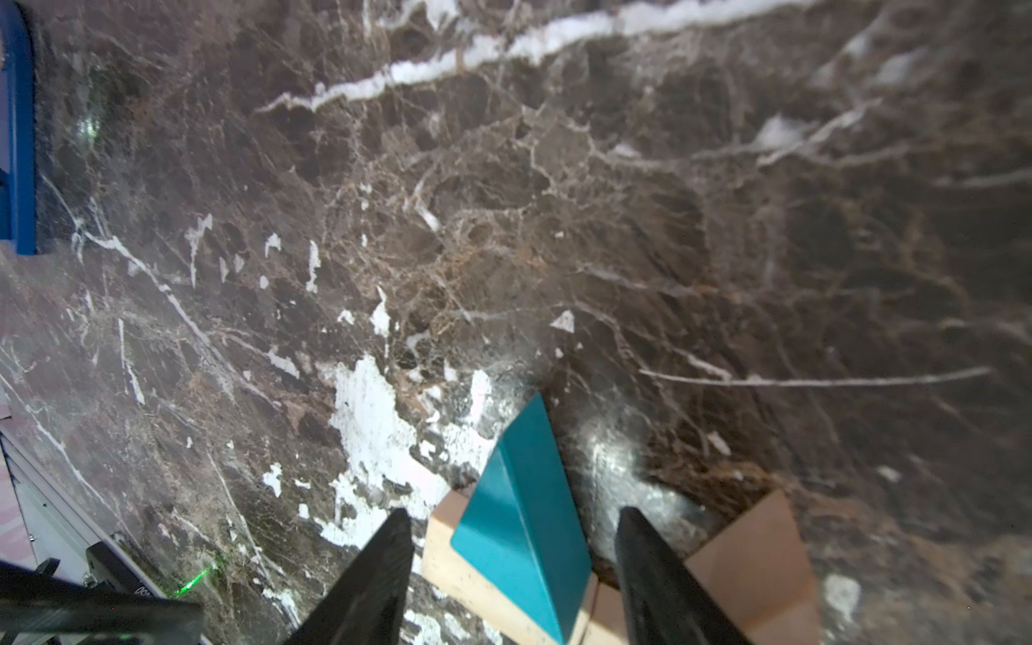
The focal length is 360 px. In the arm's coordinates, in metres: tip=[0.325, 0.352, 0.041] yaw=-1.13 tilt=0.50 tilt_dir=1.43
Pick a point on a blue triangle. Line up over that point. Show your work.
Blue triangle: at (525, 503)
Spot straight below the gripper: (514, 530)
Gap right in the picture ≈ 0.003 m
Gap up in the picture ≈ 0.008 m
Picture right, in the arm's axes = (cos(yaw), sin(yaw)) = (cos(-1.13), sin(-1.13)) = (0.427, -0.904)
Picture up, in the arm's axes = (-sin(yaw), cos(yaw)) = (0.904, 0.427)
Move = gap right * picture right + gap up * picture up = 0.003 * (0.427, -0.904) + 0.008 * (0.904, 0.427) = (0.009, 0.001) m
Target = tip + move = (0.325, 0.352) + (0.009, 0.001) = (0.334, 0.353) m
Length of the move = sqrt(0.009^2 + 0.001^2) = 0.009 m
Lined up before the move (within 0.02 m)? 0.009 < 0.02, so yes
